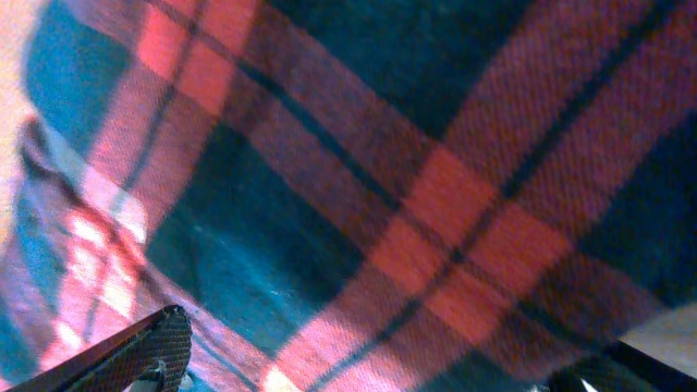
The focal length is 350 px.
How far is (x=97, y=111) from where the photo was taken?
0.095 m

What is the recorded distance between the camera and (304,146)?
0.078m

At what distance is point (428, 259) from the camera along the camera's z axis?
0.072 m

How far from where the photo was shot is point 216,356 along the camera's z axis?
10.9 centimetres

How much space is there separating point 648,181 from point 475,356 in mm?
46

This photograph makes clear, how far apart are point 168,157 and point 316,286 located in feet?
0.166

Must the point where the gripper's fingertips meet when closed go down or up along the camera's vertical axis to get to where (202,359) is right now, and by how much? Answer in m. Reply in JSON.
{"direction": "down", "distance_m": 0.018}

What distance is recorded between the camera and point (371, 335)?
0.084 m

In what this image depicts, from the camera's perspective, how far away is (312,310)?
8.8 centimetres

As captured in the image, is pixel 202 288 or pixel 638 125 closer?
pixel 638 125

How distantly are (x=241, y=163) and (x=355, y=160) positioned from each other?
0.096 ft

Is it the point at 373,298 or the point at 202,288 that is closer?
the point at 373,298

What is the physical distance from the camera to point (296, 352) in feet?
0.313

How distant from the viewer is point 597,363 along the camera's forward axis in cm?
6.5

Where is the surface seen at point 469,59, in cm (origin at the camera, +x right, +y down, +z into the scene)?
(2.0, -2.4, 6.0)

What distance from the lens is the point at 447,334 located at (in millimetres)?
76

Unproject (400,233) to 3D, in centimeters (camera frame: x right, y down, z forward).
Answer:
(1.0, 0.8, 7.3)

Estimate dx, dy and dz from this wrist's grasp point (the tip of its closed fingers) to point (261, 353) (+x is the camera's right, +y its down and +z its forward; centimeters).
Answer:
(-2.5, 1.1, 0.6)

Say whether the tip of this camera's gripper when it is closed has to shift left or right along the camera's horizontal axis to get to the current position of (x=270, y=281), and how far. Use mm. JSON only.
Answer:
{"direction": "left", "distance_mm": 20}

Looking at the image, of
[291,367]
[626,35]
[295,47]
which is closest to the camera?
[626,35]

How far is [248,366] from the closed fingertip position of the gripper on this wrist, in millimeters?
36

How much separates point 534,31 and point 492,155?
2.1cm

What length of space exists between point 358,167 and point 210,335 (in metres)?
0.073

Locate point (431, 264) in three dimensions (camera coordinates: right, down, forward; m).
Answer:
(0.017, 0.014, 0.072)

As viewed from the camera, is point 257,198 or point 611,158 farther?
point 257,198

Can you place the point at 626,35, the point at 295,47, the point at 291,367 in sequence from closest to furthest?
the point at 626,35 < the point at 295,47 < the point at 291,367
